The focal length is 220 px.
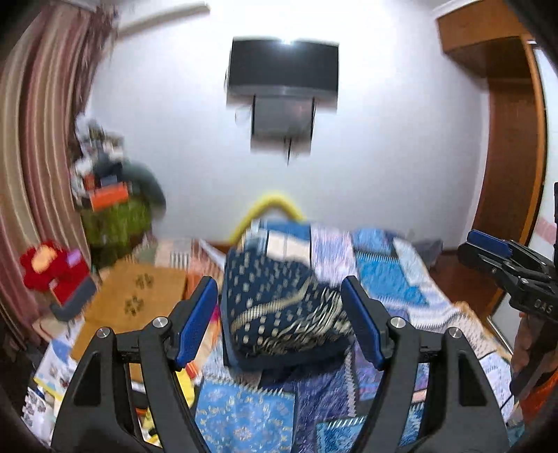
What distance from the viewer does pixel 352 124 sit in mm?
1303

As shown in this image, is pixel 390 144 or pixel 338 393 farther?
pixel 390 144

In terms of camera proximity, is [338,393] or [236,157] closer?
[338,393]

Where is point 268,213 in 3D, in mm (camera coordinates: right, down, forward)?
(-77, -83, 1531)

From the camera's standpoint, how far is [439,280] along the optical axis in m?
1.415

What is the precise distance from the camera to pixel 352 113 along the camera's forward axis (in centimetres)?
126.8

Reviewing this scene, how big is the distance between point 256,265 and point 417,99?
5.737 feet

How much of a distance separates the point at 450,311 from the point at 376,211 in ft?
3.925

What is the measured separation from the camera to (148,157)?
1.317 m

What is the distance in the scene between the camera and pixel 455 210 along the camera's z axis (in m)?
1.601

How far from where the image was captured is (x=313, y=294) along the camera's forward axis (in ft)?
1.192

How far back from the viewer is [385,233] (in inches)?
35.67

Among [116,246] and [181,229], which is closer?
[116,246]

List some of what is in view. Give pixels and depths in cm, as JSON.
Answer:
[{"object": "patchwork bed", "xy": [390, 278], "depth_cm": 68.8}]

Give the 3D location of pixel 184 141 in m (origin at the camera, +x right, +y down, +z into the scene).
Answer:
(-0.654, -0.580, 1.303)

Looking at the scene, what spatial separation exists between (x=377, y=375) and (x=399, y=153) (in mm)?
1550

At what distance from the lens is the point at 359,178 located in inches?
57.54

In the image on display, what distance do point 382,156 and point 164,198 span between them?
5.365ft
